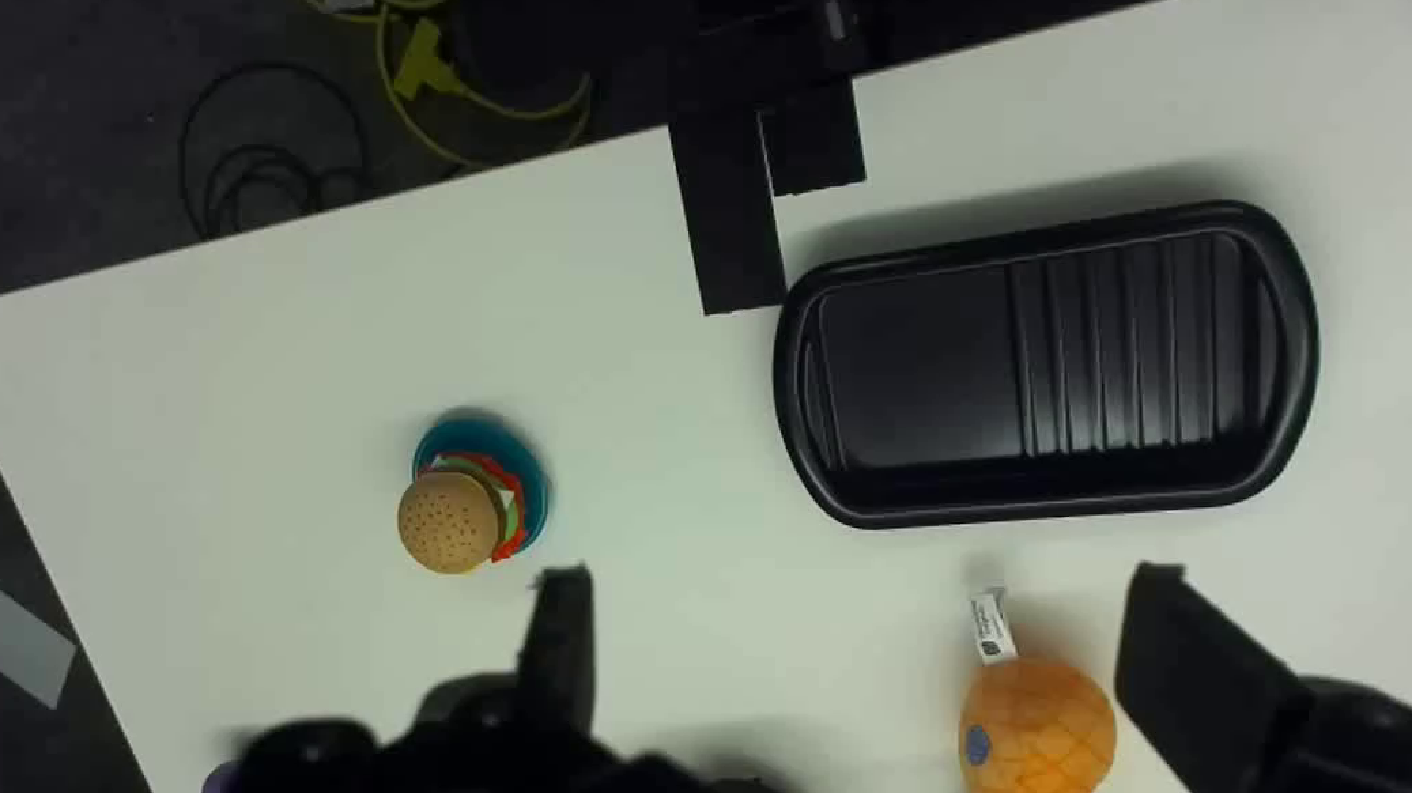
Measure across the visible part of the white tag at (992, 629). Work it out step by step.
True size ~ 4.0 cm
Endpoints: (984, 591), (999, 661)
Size in pixels = sqrt((999 - 984)**2 + (661 - 591)**2) = 72 px
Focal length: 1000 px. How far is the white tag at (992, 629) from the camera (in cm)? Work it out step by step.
Distance from the camera = focal length * true size / size in pixels = 1000 * 4.0 / 72 = 55.6 cm
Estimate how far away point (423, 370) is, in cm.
66.1
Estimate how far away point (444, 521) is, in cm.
62.6
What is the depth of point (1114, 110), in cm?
47.7
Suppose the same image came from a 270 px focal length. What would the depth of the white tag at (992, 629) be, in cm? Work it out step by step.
Distance from the camera = focal length * true size / size in pixels = 270 * 4.0 / 72 = 15.0 cm
